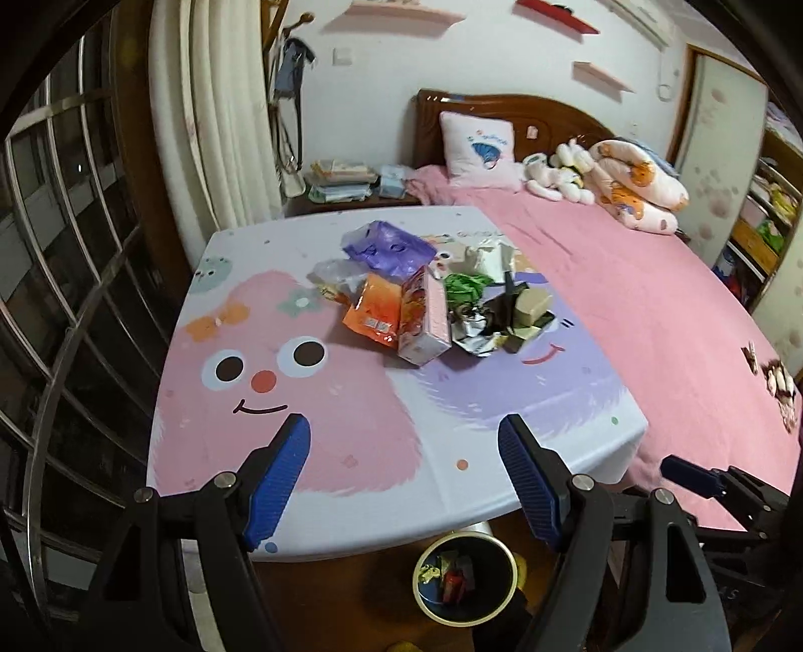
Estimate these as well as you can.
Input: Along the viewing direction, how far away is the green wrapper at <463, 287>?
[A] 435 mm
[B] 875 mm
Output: A
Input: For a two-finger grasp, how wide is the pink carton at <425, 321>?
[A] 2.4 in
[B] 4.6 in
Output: A
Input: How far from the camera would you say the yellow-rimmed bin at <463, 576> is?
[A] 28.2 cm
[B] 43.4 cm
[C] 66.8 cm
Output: C
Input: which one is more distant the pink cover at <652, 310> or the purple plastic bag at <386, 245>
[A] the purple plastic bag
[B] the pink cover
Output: B
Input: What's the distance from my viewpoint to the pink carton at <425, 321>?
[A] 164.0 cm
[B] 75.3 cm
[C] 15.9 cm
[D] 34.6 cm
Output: D
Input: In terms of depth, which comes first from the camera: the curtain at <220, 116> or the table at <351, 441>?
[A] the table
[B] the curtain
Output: A
